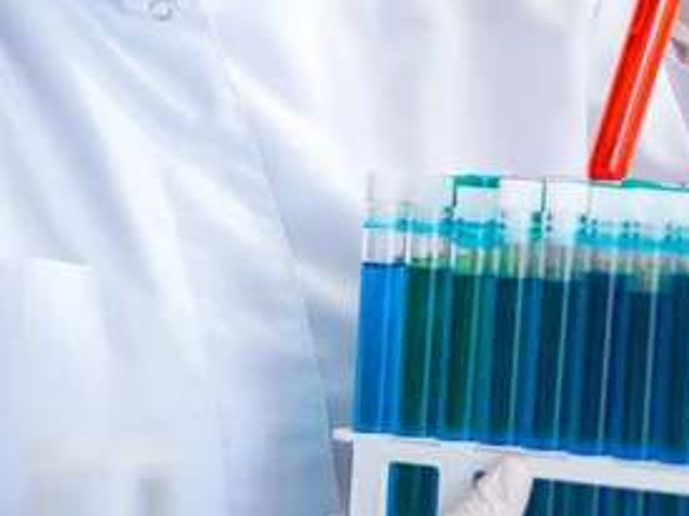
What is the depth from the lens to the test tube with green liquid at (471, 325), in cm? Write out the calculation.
Opposite edges: (477, 177), (463, 438)
Actual span across the view: about 7.9 cm
Apparent span = sqrt((477 - 463)^2 + (438 - 177)^2) = 261 px
Focal length: about 3300 px
Distance = focal length * actual span / apparent span = 3300 * 7.9 / 261 = 99.9 cm
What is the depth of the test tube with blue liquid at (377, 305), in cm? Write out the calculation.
Opposite edges: (385, 179), (375, 433)
Actual span across the view: about 7.8 cm
Apparent span = sqrt((385 - 375)^2 + (433 - 179)^2) = 254 px
Distance = focal length * actual span / apparent span = 3300 * 7.8 / 254 = 101.3 cm
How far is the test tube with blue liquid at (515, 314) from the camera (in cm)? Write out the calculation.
Opposite edges: (520, 180), (510, 445)
Actual span across the view: about 8.0 cm
Apparent span = sqrt((520 - 510)^2 + (445 - 180)^2) = 265 px
Distance = focal length * actual span / apparent span = 3300 * 8.0 / 265 = 99.6 cm
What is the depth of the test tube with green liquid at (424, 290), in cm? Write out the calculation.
Opposite edges: (430, 178), (417, 434)
Actual span across the view: about 7.8 cm
Apparent span = sqrt((430 - 417)^2 + (434 - 178)^2) = 256 px
Distance = focal length * actual span / apparent span = 3300 * 7.8 / 256 = 100.5 cm
